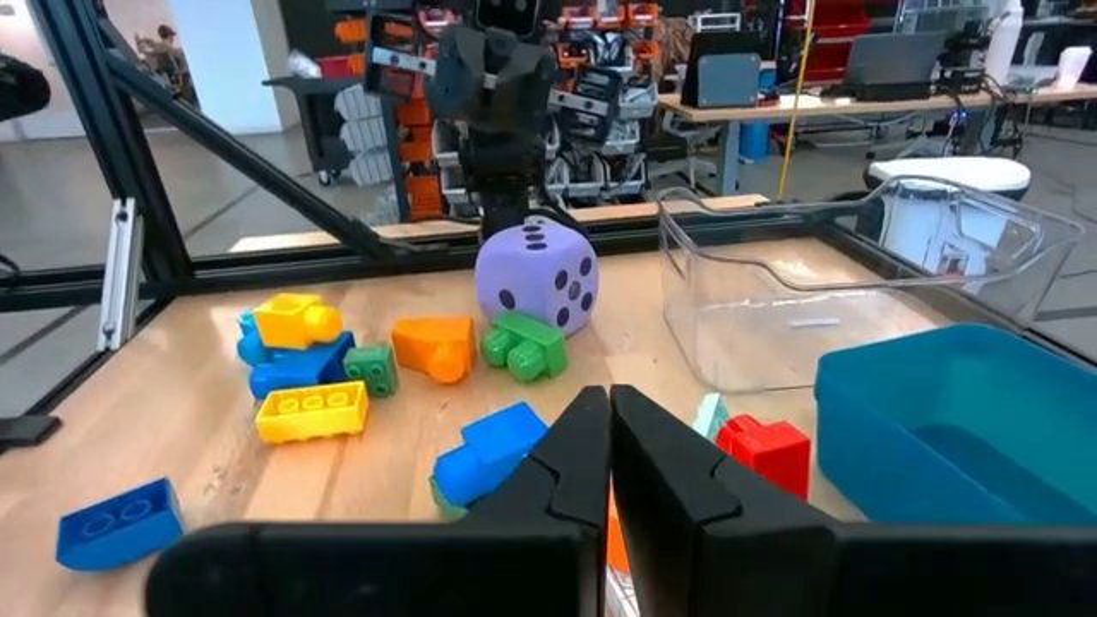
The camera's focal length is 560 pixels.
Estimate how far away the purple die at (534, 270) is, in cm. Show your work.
Actual size ≈ 10.2 cm
Edge pixels: (479, 257), (597, 286)
Size in pixels = √((597 - 479)² + (286 - 257)²) = 122 px
Distance = focal length · actual size / size in pixels = 560 · 10.2 / 122 = 46.8 cm
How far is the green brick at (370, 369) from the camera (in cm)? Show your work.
Actual size ≈ 3.5 cm
Edge pixels: (367, 348), (374, 396)
Size in pixels = √((374 - 367)² + (396 - 348)²) = 49 px
Distance = focal length · actual size / size in pixels = 560 · 3.5 / 49 = 40.0 cm
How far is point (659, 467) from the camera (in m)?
0.07
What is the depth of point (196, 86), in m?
4.51
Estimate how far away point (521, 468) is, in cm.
7.0
